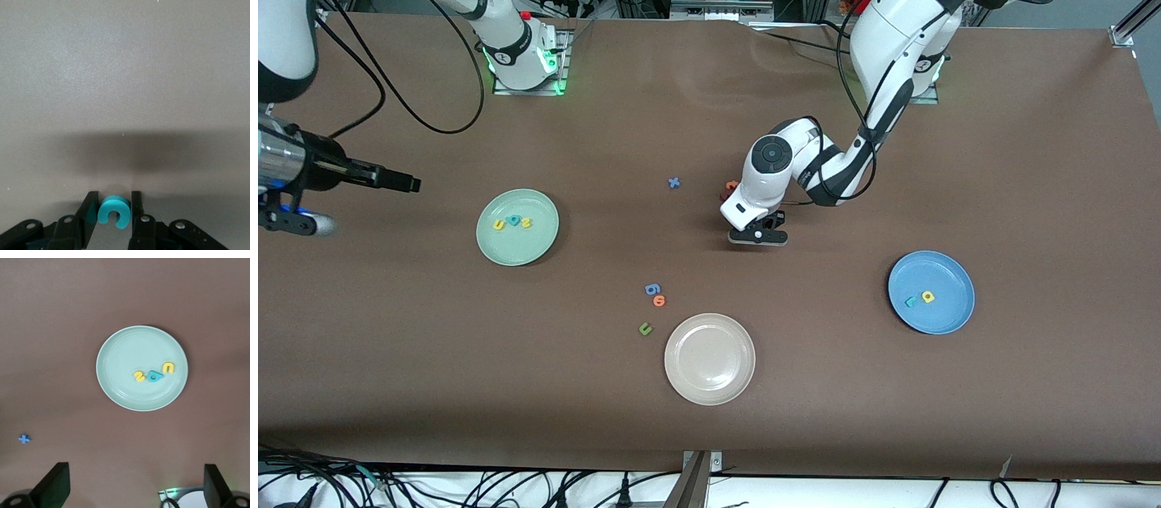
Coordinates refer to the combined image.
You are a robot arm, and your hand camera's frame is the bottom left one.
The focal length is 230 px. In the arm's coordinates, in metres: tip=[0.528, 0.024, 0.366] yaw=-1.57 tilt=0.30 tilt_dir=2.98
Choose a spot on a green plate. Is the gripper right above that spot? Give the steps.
Green plate: at (129, 355)
Going straight down, the gripper lands at: (155, 346)
Error right in the image ≈ -0.058 m
Error up in the image ≈ -0.021 m
Image right, in the arm's axes = (cos(yaw), sin(yaw)) = (cos(-1.57), sin(-1.57)) = (0.001, -1.000)
Image up, in the arm's axes = (-sin(yaw), cos(yaw)) = (1.000, 0.001)
Move = error right × image right + error up × image up = -0.058 × (0.001, -1.000) + (-0.021) × (1.000, 0.001) = (-0.021, 0.058) m
New position = tip + move = (0.528, 0.024) + (-0.021, 0.058) = (0.507, 0.082) m
Distance to move = √((-0.021)² + 0.058²) = 0.062 m
Lined up (within 0.02 m)? 0.062 ≥ 0.02, so no
